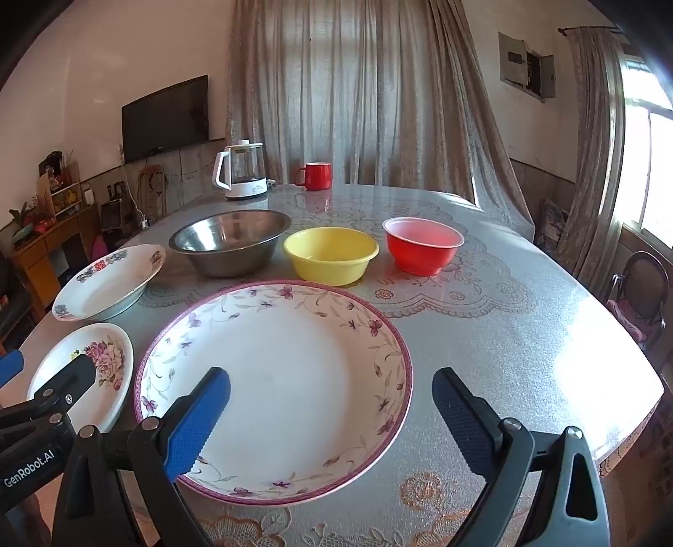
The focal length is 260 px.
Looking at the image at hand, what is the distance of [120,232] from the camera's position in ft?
5.998

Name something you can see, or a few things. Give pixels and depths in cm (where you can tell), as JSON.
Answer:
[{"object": "white kettle", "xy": [242, 175], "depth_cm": 67.2}, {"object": "red mug", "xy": [316, 176], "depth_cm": 74.7}, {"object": "yellow bowl", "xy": [330, 253], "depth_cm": 35.8}, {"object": "steel bowl", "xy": [229, 244]}, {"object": "chair", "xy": [642, 295]}, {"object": "red bowl", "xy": [423, 244], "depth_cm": 28.8}]

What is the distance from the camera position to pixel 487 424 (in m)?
0.064

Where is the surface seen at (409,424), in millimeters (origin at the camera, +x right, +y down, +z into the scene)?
(55, 91, 159)

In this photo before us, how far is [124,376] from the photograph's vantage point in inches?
5.64

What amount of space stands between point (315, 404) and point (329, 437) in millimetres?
29

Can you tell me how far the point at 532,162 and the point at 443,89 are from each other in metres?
1.254

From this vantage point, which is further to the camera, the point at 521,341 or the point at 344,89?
the point at 344,89

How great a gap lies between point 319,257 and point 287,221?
6.7cm

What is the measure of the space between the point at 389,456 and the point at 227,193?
76.4cm

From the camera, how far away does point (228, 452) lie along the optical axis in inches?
5.23

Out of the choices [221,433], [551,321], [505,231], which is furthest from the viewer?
[505,231]

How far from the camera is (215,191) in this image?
84.6cm

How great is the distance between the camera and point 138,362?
0.189 m

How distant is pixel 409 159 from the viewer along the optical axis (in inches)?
65.12

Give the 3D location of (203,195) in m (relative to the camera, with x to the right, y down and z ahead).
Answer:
(-0.457, -0.353, 0.802)

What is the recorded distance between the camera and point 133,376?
0.572 ft

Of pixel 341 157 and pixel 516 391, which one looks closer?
pixel 516 391
